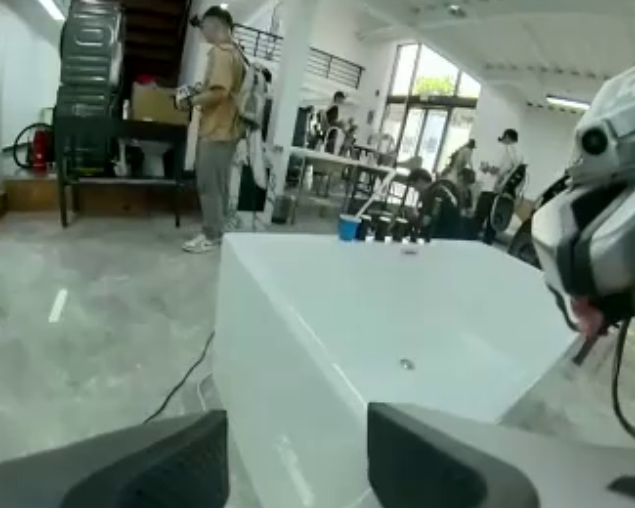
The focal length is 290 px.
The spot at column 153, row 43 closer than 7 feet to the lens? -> Nope
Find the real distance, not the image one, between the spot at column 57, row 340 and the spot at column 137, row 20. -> Taking depth into account, the spot at column 57, row 340 and the spot at column 137, row 20 are 12.8 feet apart.
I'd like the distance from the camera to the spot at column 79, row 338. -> Looking through the camera, the spot at column 79, row 338 is about 3.2 feet away.
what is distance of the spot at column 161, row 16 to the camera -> The spot at column 161, row 16 has a depth from the camera of 9.3 feet.
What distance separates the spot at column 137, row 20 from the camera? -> The distance from the camera to the spot at column 137, row 20 is 8.9 feet.
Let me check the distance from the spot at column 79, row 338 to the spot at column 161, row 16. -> Taking depth into account, the spot at column 79, row 338 and the spot at column 161, row 16 are 13.0 feet apart.
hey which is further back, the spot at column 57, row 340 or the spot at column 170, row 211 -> Between the spot at column 57, row 340 and the spot at column 170, row 211, the one lying at greater depth is the spot at column 170, row 211.
